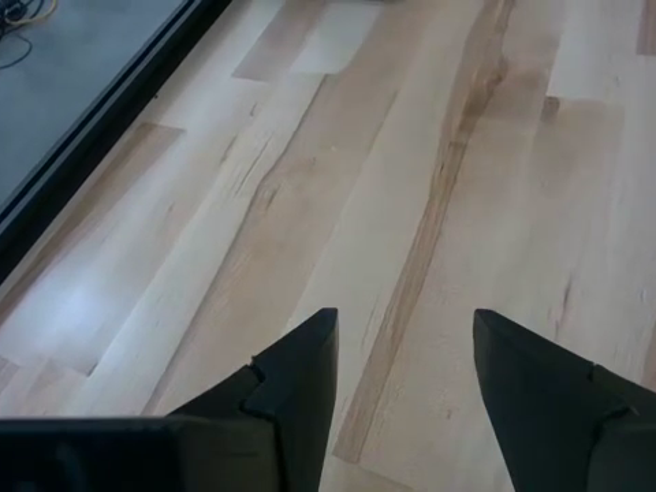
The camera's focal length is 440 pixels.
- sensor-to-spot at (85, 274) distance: 269 millimetres
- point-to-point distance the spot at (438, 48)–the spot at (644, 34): 127 millimetres
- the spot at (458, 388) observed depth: 182 millimetres
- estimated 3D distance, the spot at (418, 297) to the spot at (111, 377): 157 millimetres
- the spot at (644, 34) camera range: 256 millimetres
